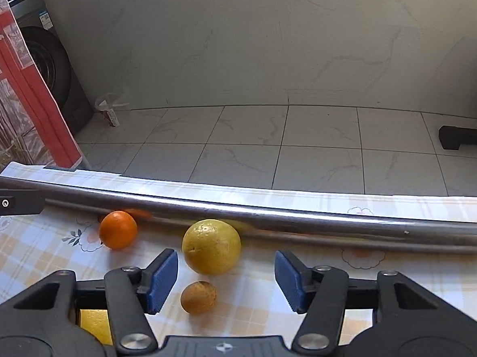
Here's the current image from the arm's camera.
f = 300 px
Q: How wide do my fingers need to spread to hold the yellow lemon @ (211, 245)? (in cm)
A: approx. 4.5 centimetres
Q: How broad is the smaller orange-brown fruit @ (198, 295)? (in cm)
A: approx. 2.7 centimetres
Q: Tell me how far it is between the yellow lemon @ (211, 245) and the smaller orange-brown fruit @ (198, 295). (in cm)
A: approx. 4.0 centimetres
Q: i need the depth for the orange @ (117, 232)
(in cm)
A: approx. 26.6 centimetres
